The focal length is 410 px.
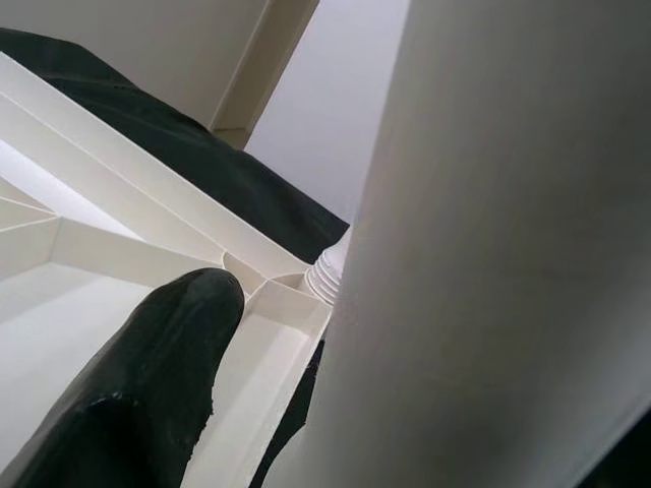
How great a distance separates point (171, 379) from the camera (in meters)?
0.064

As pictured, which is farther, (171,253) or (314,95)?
(314,95)

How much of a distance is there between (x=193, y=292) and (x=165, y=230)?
225 mm

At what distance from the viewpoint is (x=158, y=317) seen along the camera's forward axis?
2.75 inches

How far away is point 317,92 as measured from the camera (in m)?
0.529

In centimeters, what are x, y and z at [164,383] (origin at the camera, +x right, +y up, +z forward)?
(-2.4, -2.2, 6.2)

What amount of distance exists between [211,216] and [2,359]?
15.4 centimetres

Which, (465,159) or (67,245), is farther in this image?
(67,245)

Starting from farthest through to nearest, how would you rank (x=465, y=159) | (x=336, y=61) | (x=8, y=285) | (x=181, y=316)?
(x=336, y=61) > (x=8, y=285) > (x=181, y=316) > (x=465, y=159)

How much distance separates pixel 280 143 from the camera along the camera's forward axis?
1.839ft

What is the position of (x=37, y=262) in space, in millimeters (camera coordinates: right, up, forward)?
(-159, -13, 225)

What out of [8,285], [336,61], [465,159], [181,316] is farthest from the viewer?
[336,61]

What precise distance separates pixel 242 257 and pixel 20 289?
0.130 meters

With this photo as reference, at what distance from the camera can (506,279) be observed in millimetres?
45

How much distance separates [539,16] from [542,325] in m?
0.032

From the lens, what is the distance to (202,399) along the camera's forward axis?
0.071 m

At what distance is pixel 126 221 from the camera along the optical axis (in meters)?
0.289

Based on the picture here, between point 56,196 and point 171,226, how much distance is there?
3.10 inches

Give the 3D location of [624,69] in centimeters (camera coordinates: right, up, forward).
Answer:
(2.7, 1.5, 3.6)

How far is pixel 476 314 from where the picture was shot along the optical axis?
4.8cm

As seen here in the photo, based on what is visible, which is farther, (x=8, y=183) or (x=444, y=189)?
(x=8, y=183)

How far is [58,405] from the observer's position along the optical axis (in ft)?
0.201

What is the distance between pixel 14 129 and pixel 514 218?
35.9 centimetres
